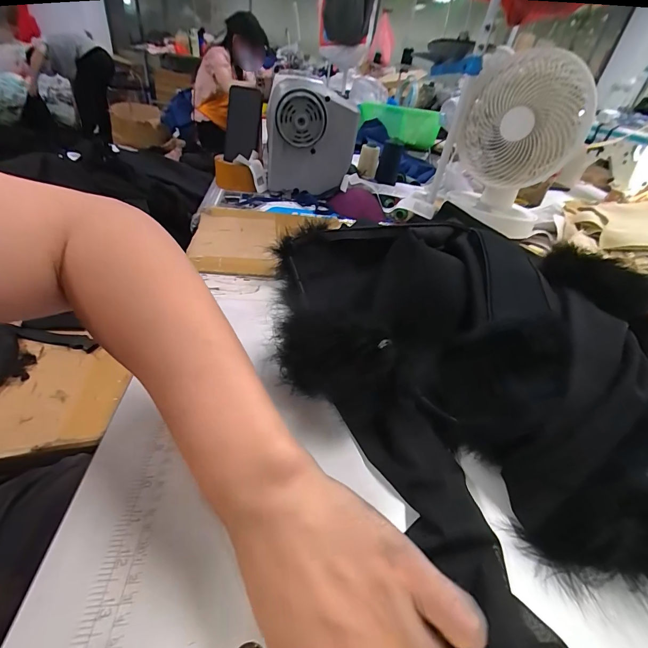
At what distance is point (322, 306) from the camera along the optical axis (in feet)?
1.55

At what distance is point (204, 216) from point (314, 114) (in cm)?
29.4

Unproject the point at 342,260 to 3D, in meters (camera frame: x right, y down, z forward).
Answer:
(0.026, -0.089, 0.482)

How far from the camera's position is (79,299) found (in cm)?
21.9

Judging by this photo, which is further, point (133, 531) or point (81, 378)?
point (81, 378)

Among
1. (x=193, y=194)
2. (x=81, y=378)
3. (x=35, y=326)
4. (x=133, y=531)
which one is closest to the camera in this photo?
(x=133, y=531)

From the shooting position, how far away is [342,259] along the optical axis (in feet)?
1.58

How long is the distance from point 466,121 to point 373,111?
77.3 cm

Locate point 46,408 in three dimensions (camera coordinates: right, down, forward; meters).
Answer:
(-0.380, 0.116, 0.471)

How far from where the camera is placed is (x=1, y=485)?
0.38 metres

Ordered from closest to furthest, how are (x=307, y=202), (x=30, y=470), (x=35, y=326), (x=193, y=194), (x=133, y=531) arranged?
(x=133, y=531) < (x=30, y=470) < (x=35, y=326) < (x=307, y=202) < (x=193, y=194)

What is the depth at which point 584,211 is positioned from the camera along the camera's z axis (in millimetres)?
750

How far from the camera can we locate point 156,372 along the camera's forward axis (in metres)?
0.21

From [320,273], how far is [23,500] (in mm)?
424

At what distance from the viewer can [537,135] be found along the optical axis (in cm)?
61.5

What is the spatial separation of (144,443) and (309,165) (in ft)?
2.14

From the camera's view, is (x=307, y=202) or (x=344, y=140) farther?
(x=307, y=202)

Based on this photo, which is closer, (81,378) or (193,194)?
(81,378)

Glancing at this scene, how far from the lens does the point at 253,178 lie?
758 millimetres

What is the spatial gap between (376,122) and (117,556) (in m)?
1.40

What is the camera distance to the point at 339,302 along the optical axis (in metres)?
0.47

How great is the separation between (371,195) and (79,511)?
2.443ft

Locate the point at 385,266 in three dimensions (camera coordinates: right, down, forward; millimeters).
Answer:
(79, -74, 442)
